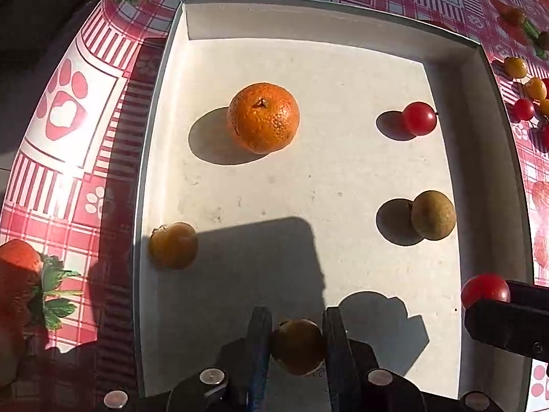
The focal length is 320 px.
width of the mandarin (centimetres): 3.6
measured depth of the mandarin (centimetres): 14.3
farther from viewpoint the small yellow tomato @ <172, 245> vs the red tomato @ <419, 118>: red tomato
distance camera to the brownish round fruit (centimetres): 15.6
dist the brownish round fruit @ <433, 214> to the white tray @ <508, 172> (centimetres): 7.1
